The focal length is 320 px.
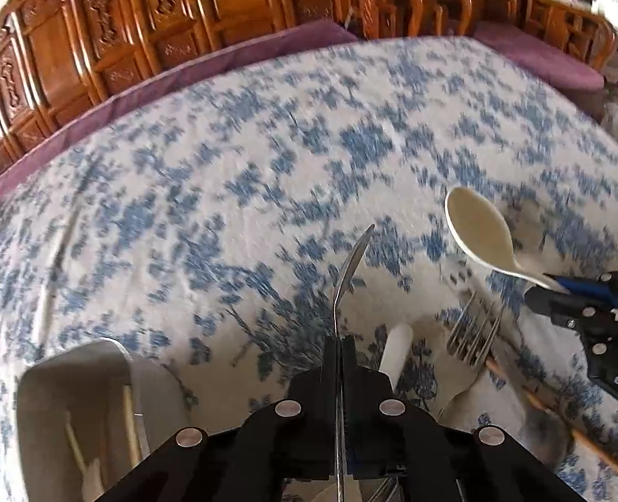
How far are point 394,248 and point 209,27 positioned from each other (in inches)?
41.51

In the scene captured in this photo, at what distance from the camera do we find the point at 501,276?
186 millimetres

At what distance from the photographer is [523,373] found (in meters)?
0.147

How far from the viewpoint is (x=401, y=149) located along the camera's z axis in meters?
0.271

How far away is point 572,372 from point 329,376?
169mm

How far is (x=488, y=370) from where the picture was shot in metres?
0.153

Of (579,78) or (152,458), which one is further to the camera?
(579,78)

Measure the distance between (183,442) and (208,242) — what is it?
0.188 metres

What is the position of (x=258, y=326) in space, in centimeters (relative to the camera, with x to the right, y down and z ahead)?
(-3.2, 4.7, 19.3)

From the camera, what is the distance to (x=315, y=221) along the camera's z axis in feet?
0.771

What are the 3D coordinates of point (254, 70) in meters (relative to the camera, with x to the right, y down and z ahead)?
(-0.090, -0.279, 0.431)

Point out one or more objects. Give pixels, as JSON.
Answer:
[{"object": "grey rectangular container", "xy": [56, 379]}, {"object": "shiny metal spoon", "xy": [347, 276]}]

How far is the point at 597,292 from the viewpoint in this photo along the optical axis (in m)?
0.121

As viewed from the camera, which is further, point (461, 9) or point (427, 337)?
point (461, 9)

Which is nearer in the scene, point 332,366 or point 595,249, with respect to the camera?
point 332,366

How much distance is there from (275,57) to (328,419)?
0.873m

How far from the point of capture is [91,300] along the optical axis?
0.744 ft

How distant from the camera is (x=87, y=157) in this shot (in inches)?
15.10
